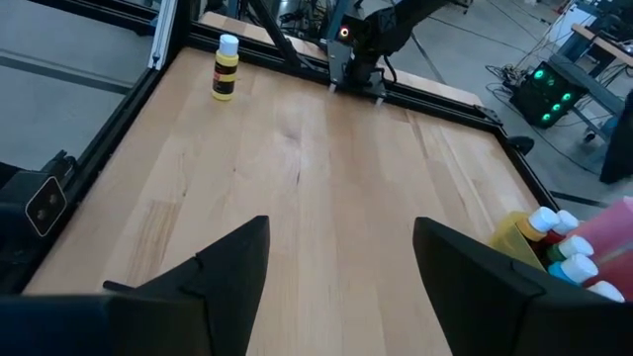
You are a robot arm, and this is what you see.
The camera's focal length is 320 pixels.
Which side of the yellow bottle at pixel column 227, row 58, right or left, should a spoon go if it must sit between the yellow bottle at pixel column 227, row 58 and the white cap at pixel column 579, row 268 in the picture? right
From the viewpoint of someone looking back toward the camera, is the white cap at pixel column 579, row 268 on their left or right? left
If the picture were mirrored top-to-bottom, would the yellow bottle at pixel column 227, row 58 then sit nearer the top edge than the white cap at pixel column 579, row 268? no
